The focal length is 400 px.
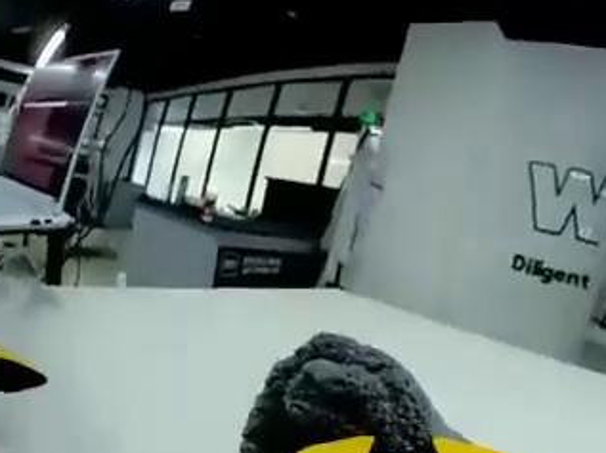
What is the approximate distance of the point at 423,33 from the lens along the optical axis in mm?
2812

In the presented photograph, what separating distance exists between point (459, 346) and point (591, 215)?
195.7cm

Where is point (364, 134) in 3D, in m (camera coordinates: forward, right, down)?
(2.833, 0.421, -0.659)

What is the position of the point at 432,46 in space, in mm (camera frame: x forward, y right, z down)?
(2760, 920, -1391)

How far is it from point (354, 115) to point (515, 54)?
1.85m

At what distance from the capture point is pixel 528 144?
2.35m

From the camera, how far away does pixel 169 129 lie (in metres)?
6.14

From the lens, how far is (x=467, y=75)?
8.522 feet

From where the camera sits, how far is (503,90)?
246.9 centimetres

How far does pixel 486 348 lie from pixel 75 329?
2.530 ft

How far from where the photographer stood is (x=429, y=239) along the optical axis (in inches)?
104.09

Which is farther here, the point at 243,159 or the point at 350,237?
the point at 243,159

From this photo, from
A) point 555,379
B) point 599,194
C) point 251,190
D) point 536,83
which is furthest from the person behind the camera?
point 251,190

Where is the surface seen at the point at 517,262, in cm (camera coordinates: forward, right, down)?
(232.8, 136.0, 22.5)

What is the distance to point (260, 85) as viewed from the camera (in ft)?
16.33

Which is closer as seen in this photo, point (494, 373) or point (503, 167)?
point (494, 373)

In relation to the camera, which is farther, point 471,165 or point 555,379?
point 471,165

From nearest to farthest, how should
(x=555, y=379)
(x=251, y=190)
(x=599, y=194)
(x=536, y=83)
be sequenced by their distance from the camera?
(x=555, y=379) → (x=599, y=194) → (x=536, y=83) → (x=251, y=190)

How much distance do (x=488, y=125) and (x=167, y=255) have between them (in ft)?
7.47

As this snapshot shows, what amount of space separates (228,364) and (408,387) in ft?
1.36

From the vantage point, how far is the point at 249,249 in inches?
98.00

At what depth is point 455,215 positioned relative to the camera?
2.56m

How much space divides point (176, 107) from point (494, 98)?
5.05m
